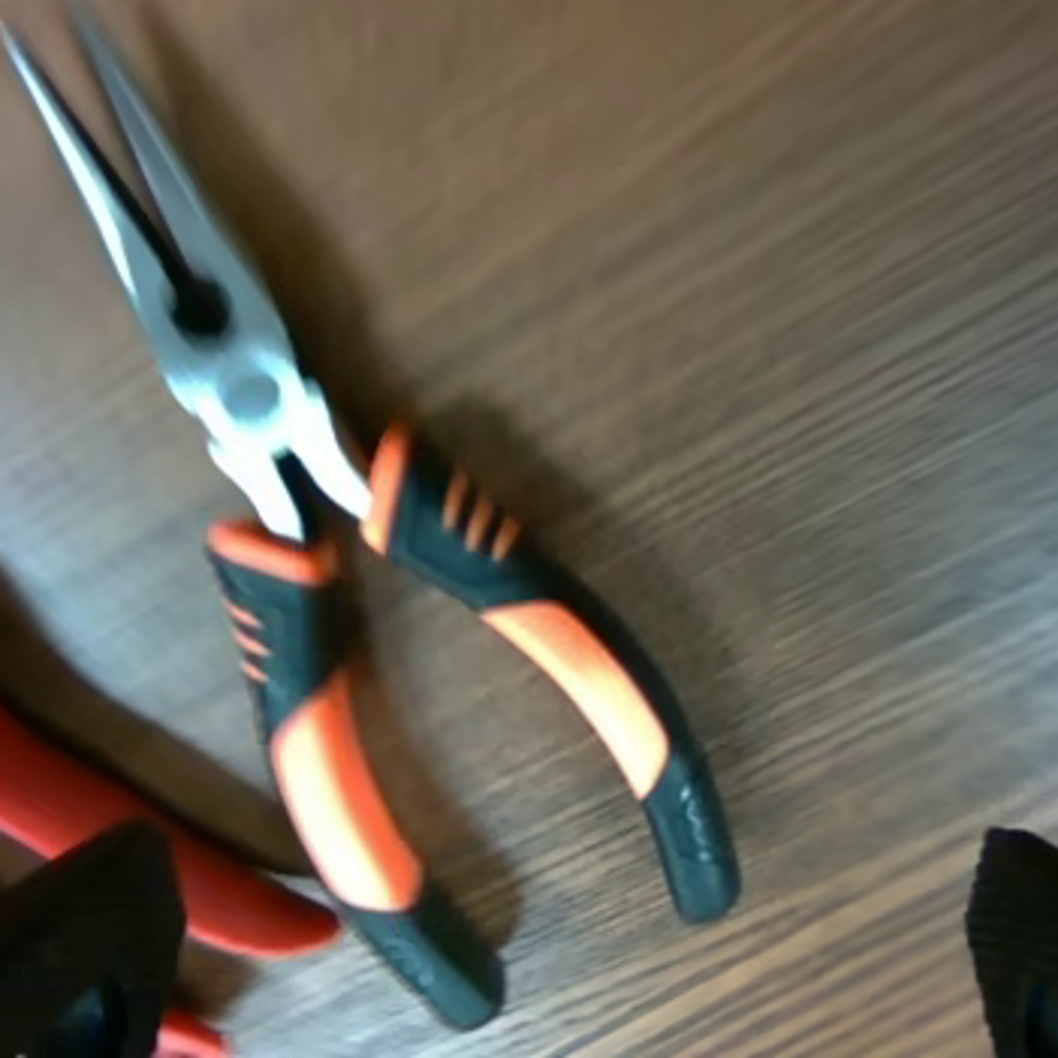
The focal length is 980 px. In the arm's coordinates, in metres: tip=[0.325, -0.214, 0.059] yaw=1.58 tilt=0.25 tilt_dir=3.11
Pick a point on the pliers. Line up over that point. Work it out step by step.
Pliers: at (438, 529)
Spot straight below the gripper: (570, 688)
Gap right in the picture ≈ -0.019 m
Gap up in the picture ≈ 0.024 m
Picture right, in the arm's axes = (cos(yaw), sin(yaw)) = (cos(1.58), sin(1.58)) = (-0.009, 1.000)
Picture up, in the arm's axes = (-sin(yaw), cos(yaw)) = (-1.000, -0.009)
Move = gap right × picture right + gap up × picture up = -0.019 × (-0.009, 1.000) + 0.024 × (-1.000, -0.009) = (-0.024, -0.019) m
New position = tip + move = (0.325, -0.214) + (-0.024, -0.019) = (0.301, -0.233) m
Distance to move = √((-0.024)² + (-0.019)²) = 0.031 m
Lined up before the move (within 0.02 m)? 0.031 ≥ 0.02, so no
